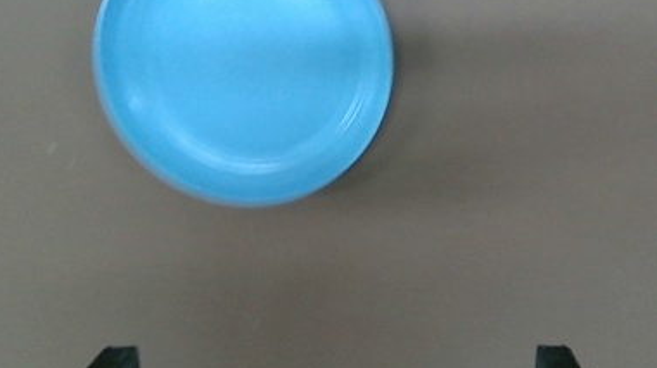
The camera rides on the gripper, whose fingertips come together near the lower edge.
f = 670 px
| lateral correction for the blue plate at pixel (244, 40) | left |
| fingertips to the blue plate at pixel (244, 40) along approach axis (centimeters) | 30 |
